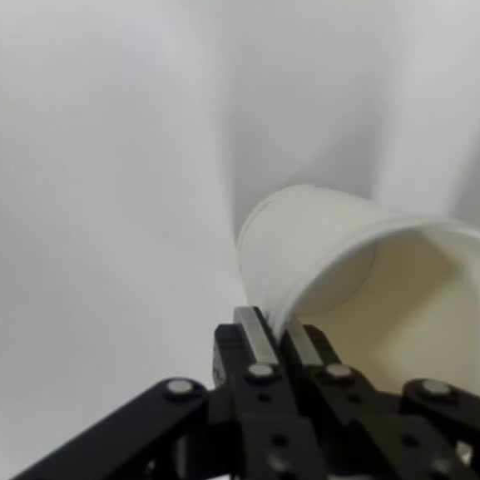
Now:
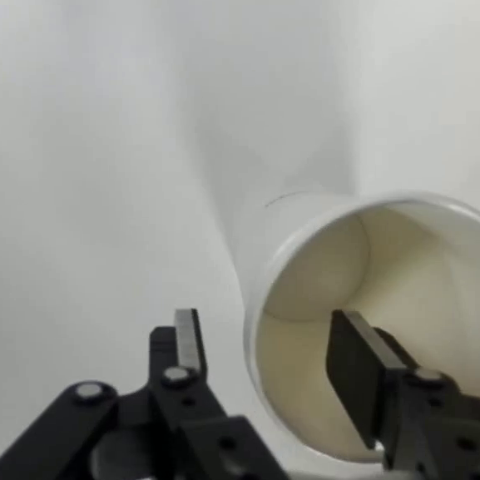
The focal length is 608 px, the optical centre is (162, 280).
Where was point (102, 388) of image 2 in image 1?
on the gripper
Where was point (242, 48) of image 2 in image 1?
out of view
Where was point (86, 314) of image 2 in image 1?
out of view
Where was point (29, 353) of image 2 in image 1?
out of view
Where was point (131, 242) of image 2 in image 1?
[1, 134]
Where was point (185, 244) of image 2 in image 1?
[56, 141]
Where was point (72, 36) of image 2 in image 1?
out of view
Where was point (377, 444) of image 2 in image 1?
on the gripper
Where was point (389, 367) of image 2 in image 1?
on the gripper
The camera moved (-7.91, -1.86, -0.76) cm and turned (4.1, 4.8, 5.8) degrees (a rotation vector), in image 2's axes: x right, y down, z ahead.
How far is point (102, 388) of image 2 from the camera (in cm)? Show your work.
In image 1: it moves with the camera, so can't triangulate
Estimated depth ≈ 11.7 cm
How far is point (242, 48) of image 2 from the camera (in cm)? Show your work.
In image 1: out of view, so can't triangulate
Estimated depth ≈ 23.5 cm
